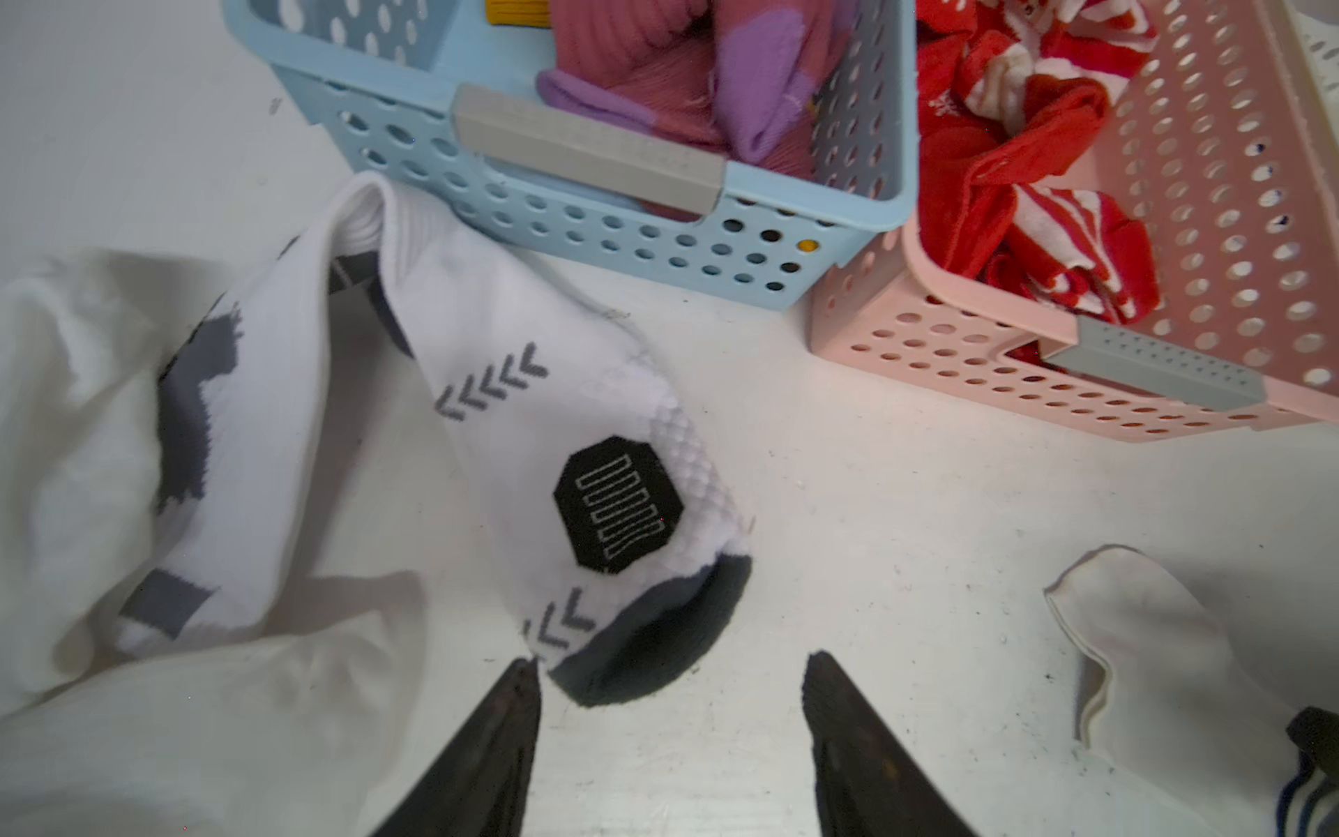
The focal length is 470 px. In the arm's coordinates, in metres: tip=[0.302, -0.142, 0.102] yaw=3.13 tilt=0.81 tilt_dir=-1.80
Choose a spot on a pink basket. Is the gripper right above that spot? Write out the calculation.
Pink basket: at (1215, 158)
Where the gripper would land: (624, 636)
Error right in the image ≈ 0.307 m
Error up in the image ≈ 0.214 m
Image right, in the arm's axes = (cos(yaw), sin(yaw)) = (cos(3.13), sin(3.13)) = (-1.000, 0.012)
Image up, in the arm's axes = (-sin(yaw), cos(yaw)) = (-0.012, -1.000)
Move = error right * image right + error up * image up = 0.307 * (-1.000, 0.012) + 0.214 * (-0.012, -1.000) = (-0.310, -0.210) m
New position = tip + move = (0.302, -0.142) + (-0.310, -0.210) = (-0.008, -0.352) m
Length of the move = sqrt((-0.310)^2 + (-0.210)^2) = 0.374 m
Lined up (within 0.02 m)? 0.374 >= 0.02, so no
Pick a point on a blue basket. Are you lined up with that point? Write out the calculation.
Blue basket: at (374, 65)
Where the gripper would land: (624, 636)
Error right in the image ≈ -0.081 m
Error up in the image ≈ 0.143 m
Image right, in the arm's axes = (cos(yaw), sin(yaw)) = (cos(3.13), sin(3.13)) = (-1.000, 0.012)
Image up, in the arm's axes = (-sin(yaw), cos(yaw)) = (-0.012, -1.000)
Move = error right * image right + error up * image up = -0.081 * (-1.000, 0.012) + 0.143 * (-0.012, -1.000) = (0.079, -0.144) m
New position = tip + move = (0.302, -0.142) + (0.079, -0.144) = (0.381, -0.286) m
Length of the move = sqrt(0.079^2 + (-0.144)^2) = 0.164 m
Lined up (within 0.02 m)? 0.164 >= 0.02, so no
